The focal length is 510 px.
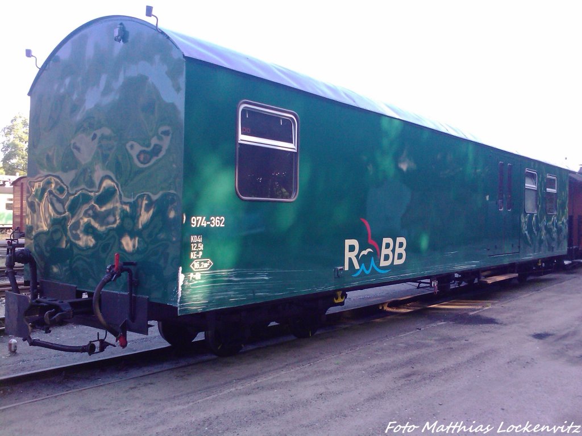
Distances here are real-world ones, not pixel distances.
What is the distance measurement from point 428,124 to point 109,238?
4.96m

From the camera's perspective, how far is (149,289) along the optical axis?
14.7 feet

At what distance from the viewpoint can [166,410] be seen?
4145mm

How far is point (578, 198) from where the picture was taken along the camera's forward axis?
52.6 feet

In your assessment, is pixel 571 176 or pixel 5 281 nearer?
pixel 5 281

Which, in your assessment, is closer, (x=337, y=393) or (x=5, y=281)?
(x=337, y=393)

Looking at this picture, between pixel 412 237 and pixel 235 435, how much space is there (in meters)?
4.29

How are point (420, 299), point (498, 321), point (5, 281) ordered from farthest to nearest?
point (5, 281)
point (420, 299)
point (498, 321)

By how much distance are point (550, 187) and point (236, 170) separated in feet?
33.3

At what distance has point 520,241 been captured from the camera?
1056cm

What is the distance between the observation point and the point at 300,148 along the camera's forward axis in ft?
17.6

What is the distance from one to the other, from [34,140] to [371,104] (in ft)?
13.4

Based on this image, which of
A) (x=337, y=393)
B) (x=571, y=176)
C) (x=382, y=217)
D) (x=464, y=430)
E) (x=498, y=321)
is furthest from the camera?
(x=571, y=176)

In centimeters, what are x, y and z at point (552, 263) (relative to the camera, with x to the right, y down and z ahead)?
(713, 125, 1379)

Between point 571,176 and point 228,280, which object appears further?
point 571,176

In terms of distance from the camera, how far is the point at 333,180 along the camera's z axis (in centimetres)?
584

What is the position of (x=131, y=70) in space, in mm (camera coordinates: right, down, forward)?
(-1485, -1369, 4688)

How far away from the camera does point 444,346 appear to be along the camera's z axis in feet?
20.6

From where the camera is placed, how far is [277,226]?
5.13 meters

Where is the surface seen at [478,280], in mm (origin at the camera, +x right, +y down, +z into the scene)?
(3647, 1223, 9836)

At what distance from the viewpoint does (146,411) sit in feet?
13.5

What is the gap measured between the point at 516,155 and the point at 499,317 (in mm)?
3804

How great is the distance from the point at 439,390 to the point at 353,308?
3884 millimetres
